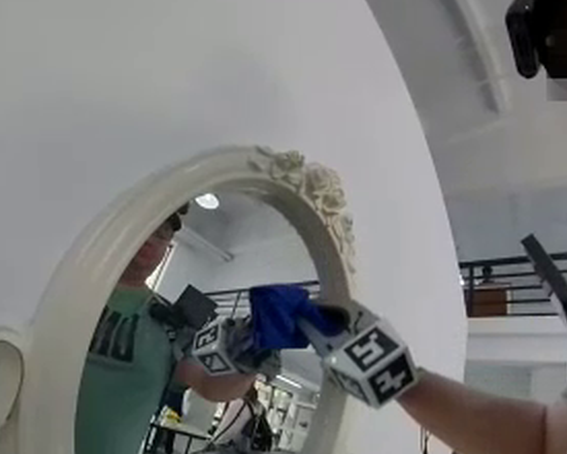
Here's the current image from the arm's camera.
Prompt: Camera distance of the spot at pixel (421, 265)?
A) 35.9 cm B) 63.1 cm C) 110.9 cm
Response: C)

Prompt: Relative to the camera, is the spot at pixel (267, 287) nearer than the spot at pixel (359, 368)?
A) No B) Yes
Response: A)

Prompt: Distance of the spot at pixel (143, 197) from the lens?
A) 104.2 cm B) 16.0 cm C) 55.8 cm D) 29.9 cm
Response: D)

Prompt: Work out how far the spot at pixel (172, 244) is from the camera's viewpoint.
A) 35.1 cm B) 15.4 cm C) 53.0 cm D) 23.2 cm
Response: A)

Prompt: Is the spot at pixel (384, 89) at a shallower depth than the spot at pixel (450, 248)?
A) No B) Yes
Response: B)

